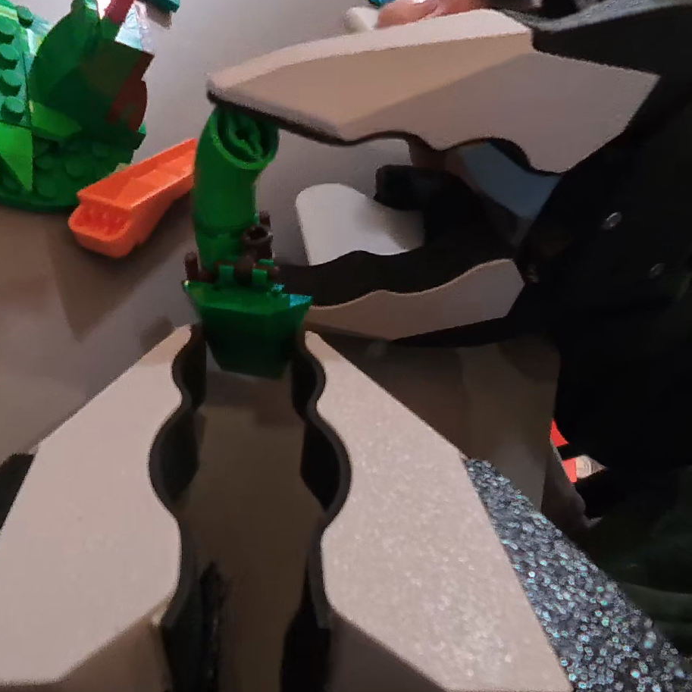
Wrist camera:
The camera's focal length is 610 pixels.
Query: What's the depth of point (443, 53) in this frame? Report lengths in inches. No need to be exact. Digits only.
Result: 5
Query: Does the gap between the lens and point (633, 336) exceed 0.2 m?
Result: yep
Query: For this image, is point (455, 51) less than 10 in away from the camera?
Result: yep
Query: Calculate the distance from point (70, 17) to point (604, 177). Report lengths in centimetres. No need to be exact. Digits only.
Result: 14
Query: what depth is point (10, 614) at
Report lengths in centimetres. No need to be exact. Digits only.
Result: 6
